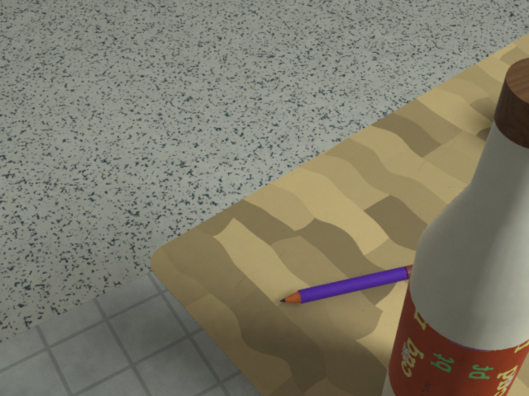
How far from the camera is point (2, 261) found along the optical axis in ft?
4.85

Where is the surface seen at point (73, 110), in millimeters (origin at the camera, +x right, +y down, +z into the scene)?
(-487, -225, 1818)

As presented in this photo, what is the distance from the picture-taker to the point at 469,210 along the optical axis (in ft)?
0.89

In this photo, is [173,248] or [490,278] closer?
[490,278]

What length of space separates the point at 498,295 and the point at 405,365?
0.267 ft

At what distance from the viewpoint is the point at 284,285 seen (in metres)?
0.46

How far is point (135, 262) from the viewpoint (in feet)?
4.84

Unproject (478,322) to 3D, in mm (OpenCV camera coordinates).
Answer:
(86, 50, 285)

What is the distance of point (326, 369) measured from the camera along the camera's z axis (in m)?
0.42

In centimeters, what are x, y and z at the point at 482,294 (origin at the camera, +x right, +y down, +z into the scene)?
(8.5, 3.8, 27.8)

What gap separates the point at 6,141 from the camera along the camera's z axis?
173.6 cm

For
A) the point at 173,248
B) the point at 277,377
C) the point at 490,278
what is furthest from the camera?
the point at 173,248

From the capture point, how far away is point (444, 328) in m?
0.30

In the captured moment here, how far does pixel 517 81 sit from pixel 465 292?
8.9 centimetres

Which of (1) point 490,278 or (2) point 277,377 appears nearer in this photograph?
(1) point 490,278

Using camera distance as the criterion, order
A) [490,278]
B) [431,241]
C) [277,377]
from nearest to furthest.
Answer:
[490,278]
[431,241]
[277,377]

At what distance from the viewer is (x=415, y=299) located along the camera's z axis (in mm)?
311

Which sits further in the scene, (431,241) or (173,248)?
(173,248)

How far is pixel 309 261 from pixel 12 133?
4.761 ft

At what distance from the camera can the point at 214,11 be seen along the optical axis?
2.14m

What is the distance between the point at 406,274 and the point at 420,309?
153mm

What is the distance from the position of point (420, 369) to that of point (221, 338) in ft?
0.47

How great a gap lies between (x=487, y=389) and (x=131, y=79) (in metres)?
1.70
